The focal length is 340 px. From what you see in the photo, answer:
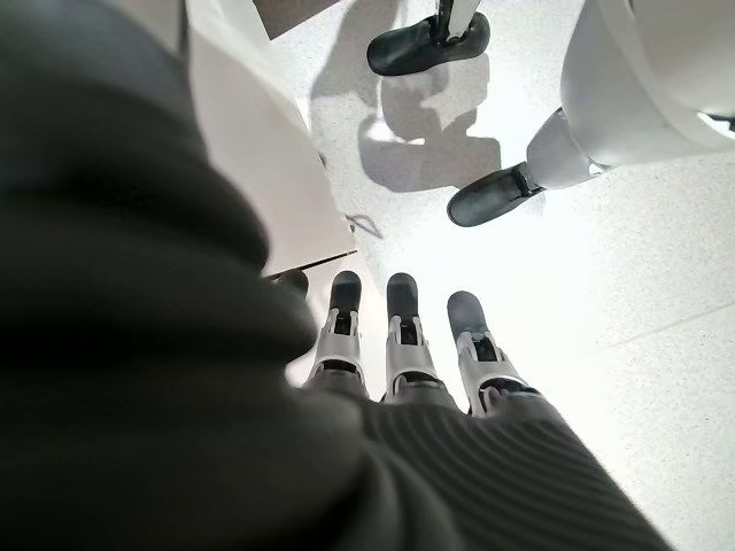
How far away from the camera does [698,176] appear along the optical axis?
47.1 cm

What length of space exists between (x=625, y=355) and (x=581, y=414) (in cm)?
11.2

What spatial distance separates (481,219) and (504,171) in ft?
0.240

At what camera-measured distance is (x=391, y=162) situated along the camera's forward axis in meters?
0.546

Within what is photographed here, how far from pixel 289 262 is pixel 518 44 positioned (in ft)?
1.652

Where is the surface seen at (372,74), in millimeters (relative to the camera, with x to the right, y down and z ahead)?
(55, -322, 536)

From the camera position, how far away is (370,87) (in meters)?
0.539

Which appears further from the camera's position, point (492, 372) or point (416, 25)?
point (416, 25)

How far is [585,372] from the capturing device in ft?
1.706

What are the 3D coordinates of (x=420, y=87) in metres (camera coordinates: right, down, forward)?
(0.128, -0.294, 0.525)

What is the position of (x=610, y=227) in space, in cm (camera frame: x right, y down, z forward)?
(40.2, -7.4, 49.9)

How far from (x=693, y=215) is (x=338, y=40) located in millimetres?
587

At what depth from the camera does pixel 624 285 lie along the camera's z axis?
501 mm

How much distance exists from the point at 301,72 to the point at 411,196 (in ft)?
0.890

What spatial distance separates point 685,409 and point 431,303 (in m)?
0.401

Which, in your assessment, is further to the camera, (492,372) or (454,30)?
(454,30)

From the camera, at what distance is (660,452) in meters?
0.505

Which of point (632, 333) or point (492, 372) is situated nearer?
point (492, 372)

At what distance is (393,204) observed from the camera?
0.552 m

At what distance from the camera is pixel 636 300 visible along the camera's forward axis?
0.499 metres

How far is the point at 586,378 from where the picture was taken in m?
0.520
